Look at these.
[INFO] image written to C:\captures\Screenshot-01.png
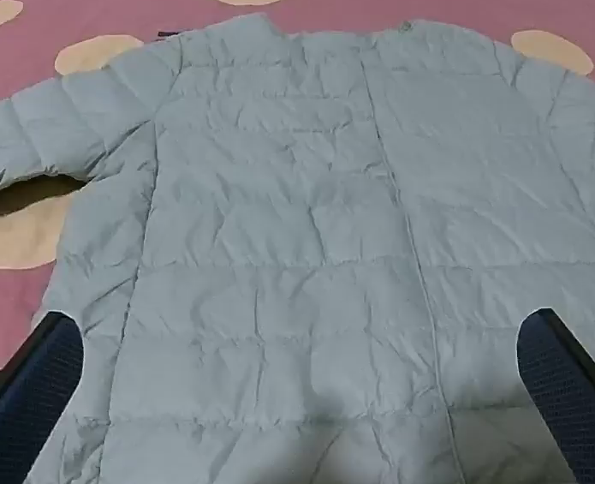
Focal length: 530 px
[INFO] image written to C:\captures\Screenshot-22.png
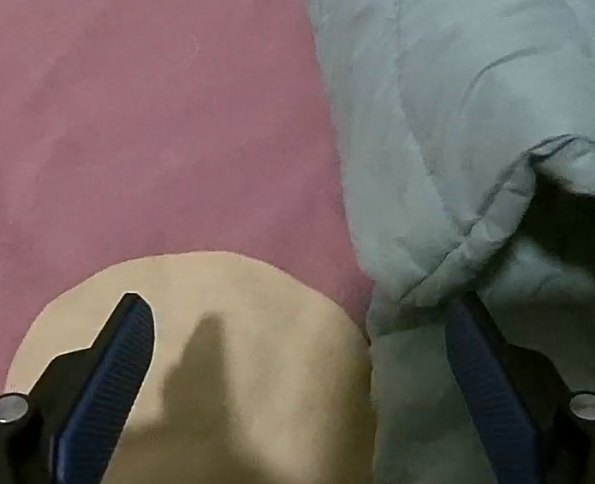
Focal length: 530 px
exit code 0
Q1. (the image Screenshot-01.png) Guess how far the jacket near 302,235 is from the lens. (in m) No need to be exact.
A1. 0.34 meters.

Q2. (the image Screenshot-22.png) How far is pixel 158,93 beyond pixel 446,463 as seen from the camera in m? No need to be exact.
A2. 0.09 meters.

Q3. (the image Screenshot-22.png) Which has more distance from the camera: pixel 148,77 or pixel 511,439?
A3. Pixel 148,77.

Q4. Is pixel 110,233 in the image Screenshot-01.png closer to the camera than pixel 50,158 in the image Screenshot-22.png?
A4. No.

